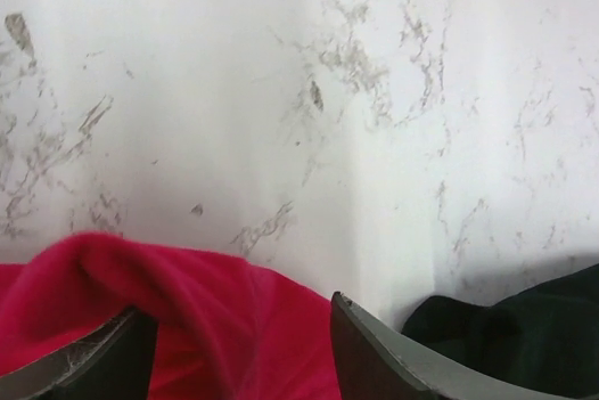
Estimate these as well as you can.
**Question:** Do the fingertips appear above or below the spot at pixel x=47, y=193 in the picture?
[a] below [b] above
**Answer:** [a] below

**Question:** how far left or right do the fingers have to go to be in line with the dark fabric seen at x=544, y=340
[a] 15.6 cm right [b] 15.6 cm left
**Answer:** [a] 15.6 cm right

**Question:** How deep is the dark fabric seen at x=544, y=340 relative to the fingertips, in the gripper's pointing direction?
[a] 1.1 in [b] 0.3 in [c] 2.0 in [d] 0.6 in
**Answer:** [a] 1.1 in

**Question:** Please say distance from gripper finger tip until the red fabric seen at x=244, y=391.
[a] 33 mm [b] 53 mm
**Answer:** [b] 53 mm

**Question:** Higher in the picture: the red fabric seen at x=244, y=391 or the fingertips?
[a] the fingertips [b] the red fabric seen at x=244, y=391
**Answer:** [a] the fingertips

